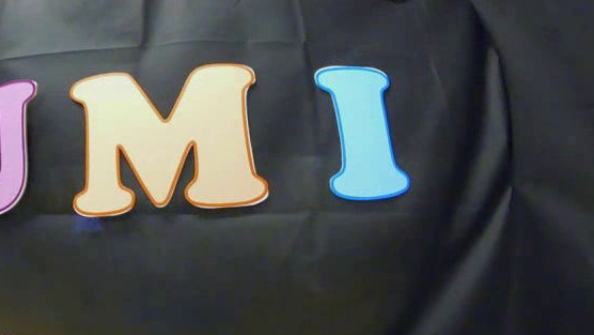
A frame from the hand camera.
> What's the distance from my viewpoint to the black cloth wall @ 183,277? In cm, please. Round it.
55 cm.
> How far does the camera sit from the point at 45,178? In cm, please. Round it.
The point at 45,178 sits about 51 cm away.
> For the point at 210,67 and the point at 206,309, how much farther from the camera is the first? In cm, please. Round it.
I'd say 9 cm.
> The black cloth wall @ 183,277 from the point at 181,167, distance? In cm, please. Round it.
I get 23 cm.
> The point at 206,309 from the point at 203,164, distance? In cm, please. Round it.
Around 30 cm.
